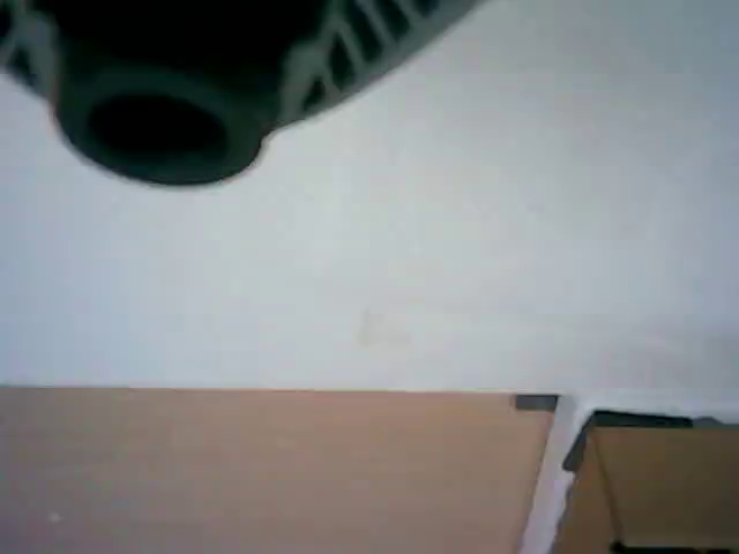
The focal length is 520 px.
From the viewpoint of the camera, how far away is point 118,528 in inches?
9.06

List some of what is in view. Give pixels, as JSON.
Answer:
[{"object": "sleeve", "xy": [156, 128]}]

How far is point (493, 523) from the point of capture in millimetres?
237

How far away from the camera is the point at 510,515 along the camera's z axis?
236mm
